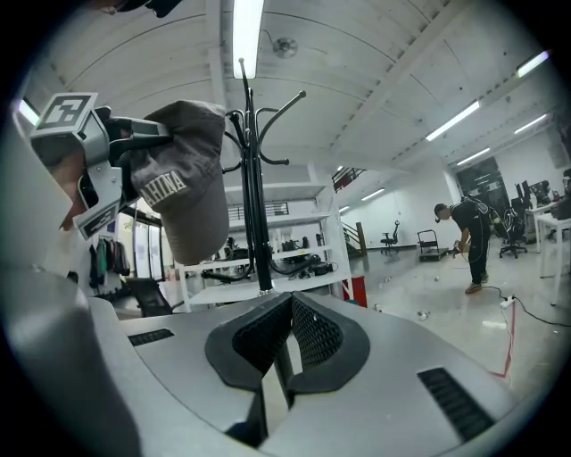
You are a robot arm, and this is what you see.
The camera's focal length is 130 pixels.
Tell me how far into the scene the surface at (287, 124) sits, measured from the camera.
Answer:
Approx. 167cm.
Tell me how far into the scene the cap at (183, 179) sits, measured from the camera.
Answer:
Approx. 13cm.
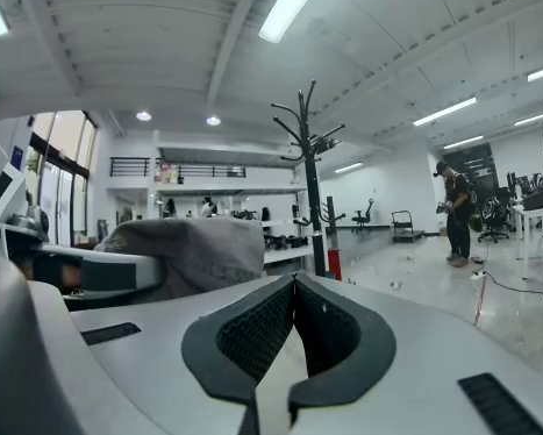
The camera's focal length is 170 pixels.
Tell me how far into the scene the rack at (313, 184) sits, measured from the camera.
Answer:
Approx. 75cm.
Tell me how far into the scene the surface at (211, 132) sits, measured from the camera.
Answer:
Approx. 283cm.
